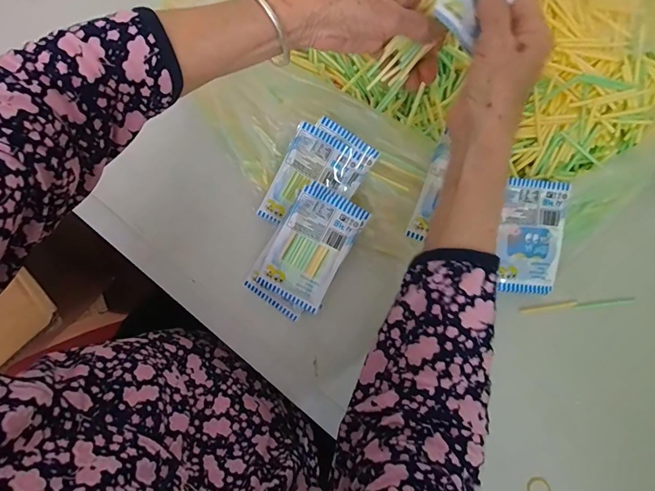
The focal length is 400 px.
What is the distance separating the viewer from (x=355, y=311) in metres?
0.390

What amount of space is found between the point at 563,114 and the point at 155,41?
15.01 inches

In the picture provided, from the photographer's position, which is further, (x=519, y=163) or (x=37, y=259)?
(x=37, y=259)

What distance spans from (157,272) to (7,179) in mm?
186

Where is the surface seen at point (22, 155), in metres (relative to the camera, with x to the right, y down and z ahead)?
(-0.177, -0.052, 0.225)

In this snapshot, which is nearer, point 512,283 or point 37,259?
point 512,283

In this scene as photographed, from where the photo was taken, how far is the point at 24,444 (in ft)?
0.668

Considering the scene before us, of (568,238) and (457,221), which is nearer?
(457,221)

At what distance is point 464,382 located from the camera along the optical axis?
269 millimetres

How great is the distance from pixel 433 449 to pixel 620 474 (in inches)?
21.52

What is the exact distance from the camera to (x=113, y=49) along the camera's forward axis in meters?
0.260

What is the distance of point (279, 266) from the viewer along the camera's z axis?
1.240ft

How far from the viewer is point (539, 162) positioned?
0.406 metres

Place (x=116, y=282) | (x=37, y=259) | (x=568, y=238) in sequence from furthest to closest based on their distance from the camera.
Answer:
(x=116, y=282), (x=37, y=259), (x=568, y=238)

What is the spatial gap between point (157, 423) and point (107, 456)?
4.8 centimetres

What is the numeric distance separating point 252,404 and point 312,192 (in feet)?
0.687

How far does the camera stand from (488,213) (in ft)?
0.935

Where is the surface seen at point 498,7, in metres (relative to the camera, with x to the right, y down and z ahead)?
(0.124, -0.174, 0.295)

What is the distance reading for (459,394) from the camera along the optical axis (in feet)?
0.880

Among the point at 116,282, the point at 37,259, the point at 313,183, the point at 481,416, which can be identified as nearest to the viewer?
the point at 481,416

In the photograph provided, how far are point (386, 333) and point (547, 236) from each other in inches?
7.66

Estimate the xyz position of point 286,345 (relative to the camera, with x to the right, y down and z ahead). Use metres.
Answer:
(-0.041, 0.099, 0.392)

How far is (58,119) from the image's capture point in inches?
10.03
